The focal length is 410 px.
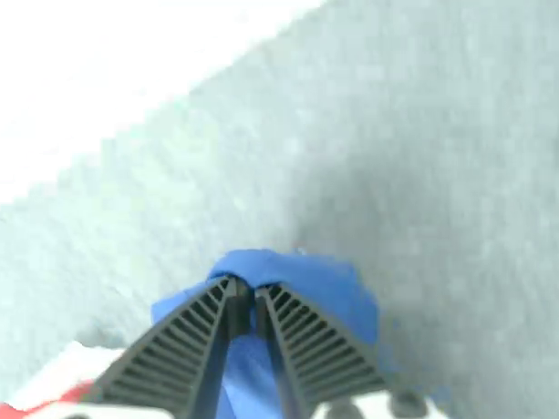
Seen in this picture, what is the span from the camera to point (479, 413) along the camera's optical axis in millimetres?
290

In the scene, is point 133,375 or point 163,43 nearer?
point 133,375

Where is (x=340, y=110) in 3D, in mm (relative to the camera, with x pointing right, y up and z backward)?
(57, 93, -387)

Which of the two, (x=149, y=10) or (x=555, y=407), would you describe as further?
(x=149, y=10)

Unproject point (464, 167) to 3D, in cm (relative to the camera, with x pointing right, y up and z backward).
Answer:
(15.3, 3.5, -34.3)

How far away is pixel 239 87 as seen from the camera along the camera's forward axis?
42.5cm

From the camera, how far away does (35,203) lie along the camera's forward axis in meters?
0.448

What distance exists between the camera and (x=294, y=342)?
9.9 cm

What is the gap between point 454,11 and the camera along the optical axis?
0.385m

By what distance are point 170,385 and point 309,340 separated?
0.108ft

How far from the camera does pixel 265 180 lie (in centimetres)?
38.6

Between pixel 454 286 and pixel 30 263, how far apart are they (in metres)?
0.406

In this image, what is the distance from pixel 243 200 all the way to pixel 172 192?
76 millimetres

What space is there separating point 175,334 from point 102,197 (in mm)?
367

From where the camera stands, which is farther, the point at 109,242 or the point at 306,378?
the point at 109,242

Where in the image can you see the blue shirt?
[318, 283]

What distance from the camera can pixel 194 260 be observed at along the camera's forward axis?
0.380m

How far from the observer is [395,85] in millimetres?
381
